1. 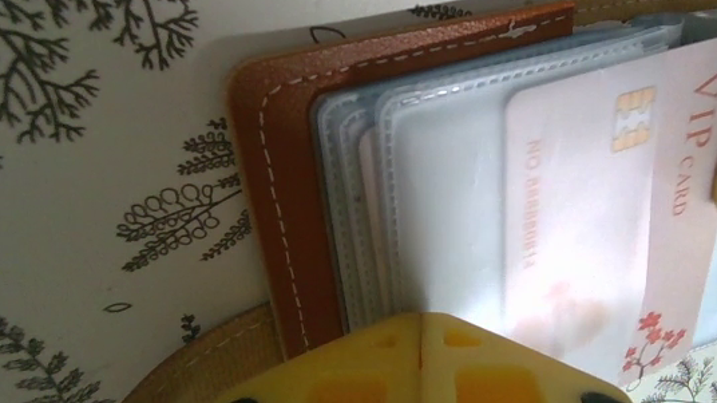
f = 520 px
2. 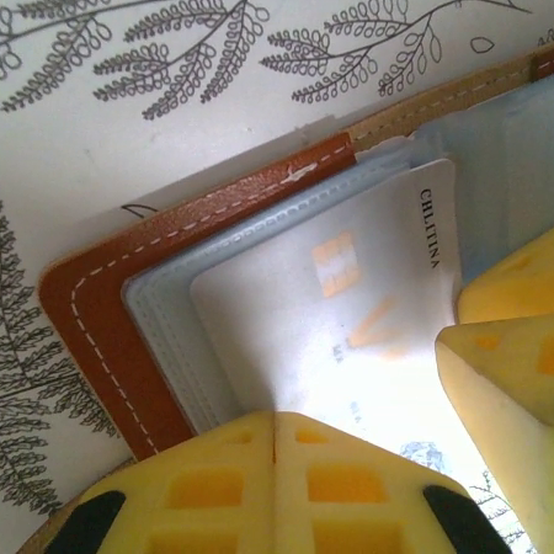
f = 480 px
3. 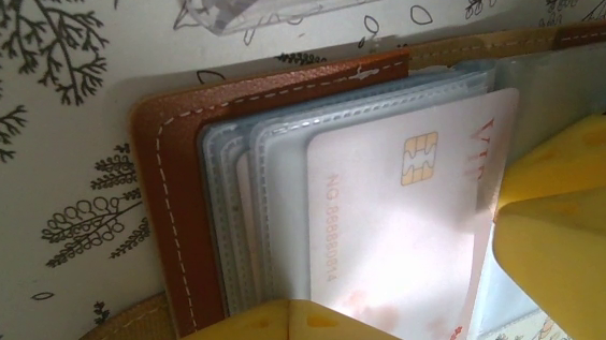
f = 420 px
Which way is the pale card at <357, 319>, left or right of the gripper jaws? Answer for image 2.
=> right
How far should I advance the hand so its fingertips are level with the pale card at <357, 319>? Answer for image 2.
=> roughly 11 mm
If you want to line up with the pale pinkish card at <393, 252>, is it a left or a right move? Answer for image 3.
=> right
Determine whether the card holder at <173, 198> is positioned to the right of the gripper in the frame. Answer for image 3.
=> no
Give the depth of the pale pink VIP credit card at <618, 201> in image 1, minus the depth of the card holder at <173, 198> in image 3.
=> 24 mm
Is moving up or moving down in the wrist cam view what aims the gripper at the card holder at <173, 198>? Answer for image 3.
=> up
